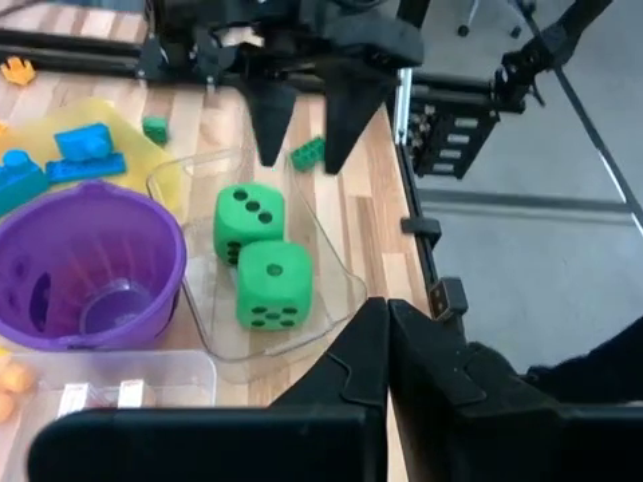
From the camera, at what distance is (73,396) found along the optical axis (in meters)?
0.39

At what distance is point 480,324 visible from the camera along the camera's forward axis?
1.53m

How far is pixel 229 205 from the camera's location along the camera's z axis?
509 millimetres

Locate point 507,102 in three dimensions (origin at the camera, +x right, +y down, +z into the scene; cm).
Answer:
(35.6, -26.6, 81.0)

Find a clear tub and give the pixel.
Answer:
(346,289)

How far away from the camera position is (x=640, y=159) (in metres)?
2.20

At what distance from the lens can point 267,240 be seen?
503mm

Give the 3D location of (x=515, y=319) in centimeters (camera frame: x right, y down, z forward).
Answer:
(71.8, 29.1, 156.0)

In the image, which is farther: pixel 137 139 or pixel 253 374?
pixel 137 139

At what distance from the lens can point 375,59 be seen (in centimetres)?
27.9

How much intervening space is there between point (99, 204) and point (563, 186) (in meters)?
2.10

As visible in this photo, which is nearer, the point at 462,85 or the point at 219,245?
the point at 219,245

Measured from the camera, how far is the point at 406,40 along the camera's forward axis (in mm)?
270

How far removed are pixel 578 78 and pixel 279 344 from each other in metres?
2.88

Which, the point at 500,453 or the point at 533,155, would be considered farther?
the point at 533,155

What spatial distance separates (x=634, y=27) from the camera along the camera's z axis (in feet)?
10.15

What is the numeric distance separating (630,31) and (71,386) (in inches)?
158.54

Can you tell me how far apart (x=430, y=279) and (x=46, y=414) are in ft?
1.53
